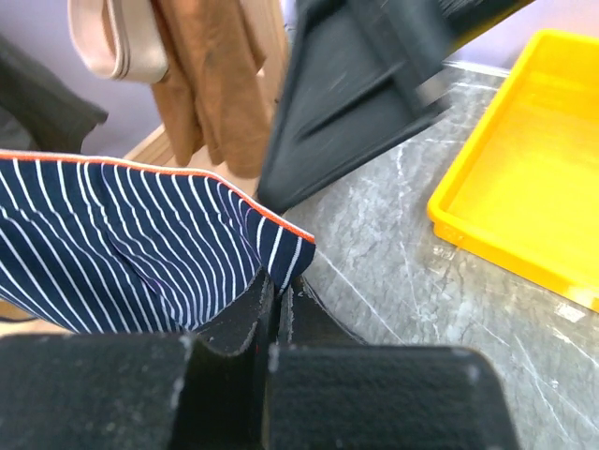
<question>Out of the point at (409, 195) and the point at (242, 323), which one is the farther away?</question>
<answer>The point at (409, 195).</answer>
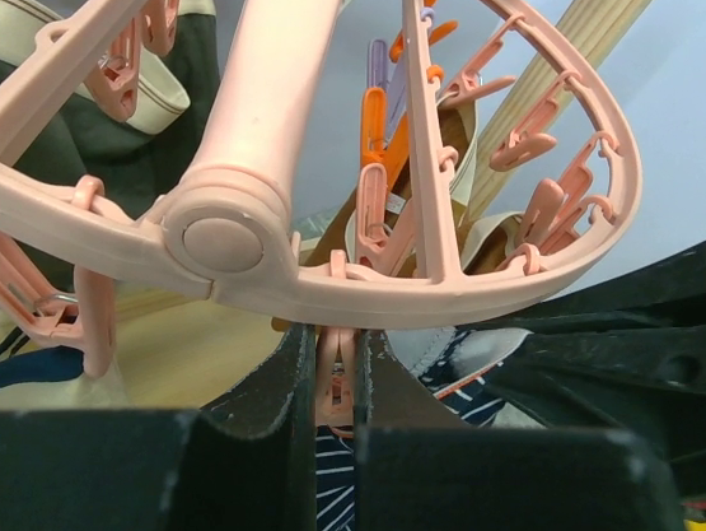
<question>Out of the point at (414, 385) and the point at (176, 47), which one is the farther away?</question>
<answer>The point at (176, 47).</answer>
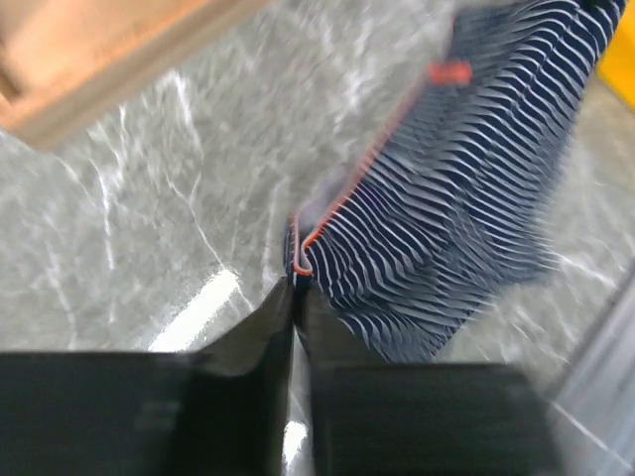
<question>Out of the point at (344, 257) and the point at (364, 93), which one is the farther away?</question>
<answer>The point at (364, 93).</answer>
